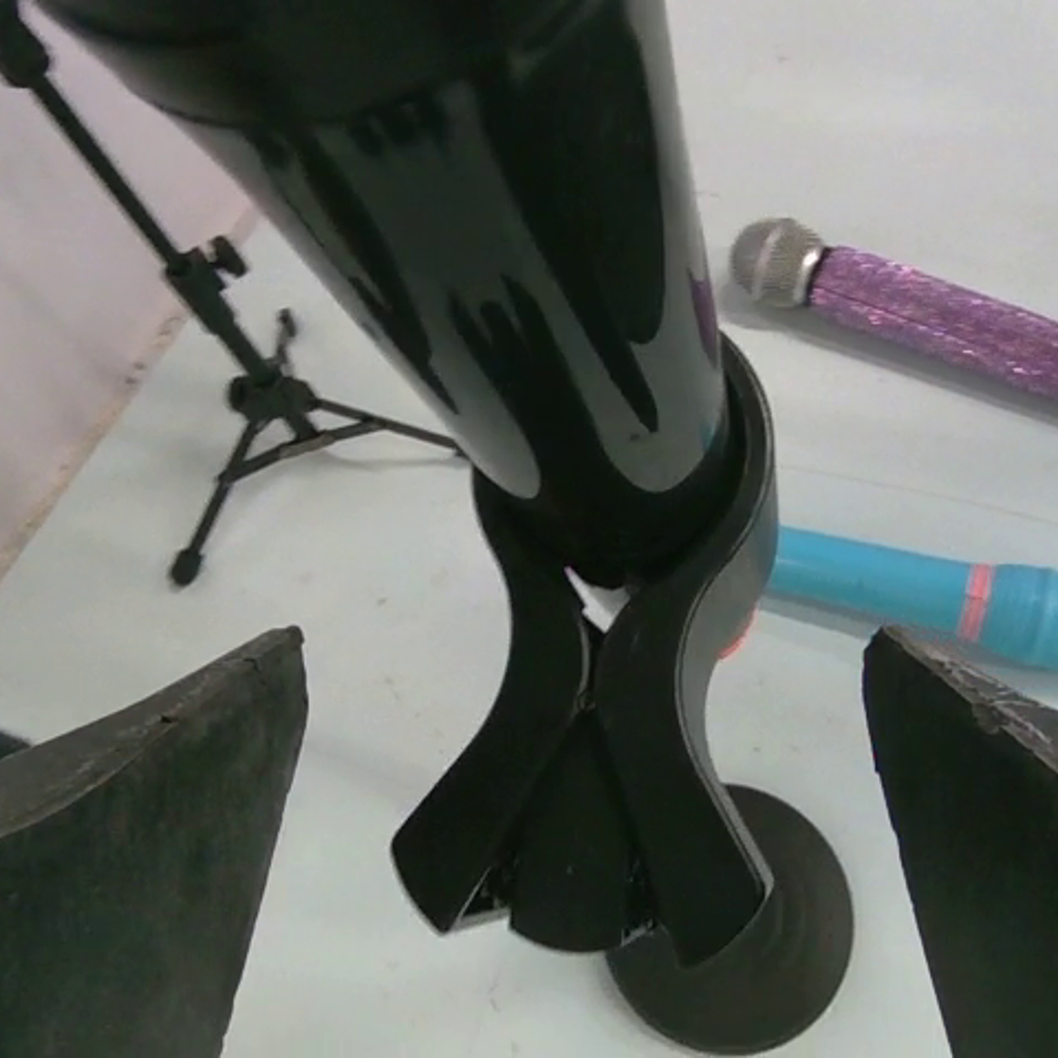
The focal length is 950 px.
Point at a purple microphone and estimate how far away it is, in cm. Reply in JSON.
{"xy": [876, 296], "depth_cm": 51.8}
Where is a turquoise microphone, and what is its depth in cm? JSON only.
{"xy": [1050, 618], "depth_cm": 40.8}
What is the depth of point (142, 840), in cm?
9.5
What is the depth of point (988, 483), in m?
0.488
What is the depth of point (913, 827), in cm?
12.7
